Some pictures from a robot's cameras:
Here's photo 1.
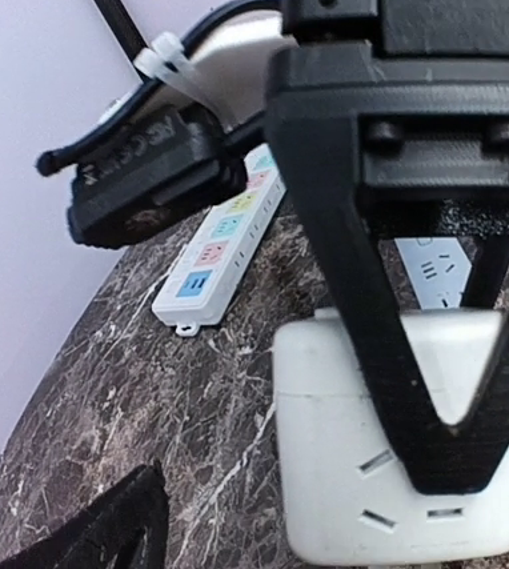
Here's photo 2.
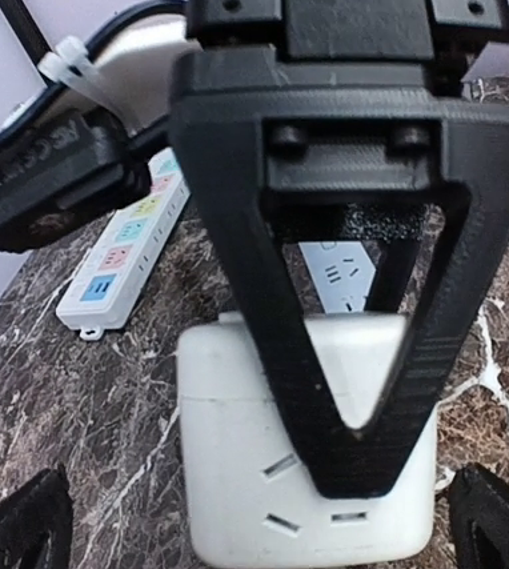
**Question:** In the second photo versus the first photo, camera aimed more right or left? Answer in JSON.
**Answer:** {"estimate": "right"}

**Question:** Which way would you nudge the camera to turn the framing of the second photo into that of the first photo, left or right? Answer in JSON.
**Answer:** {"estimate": "left"}

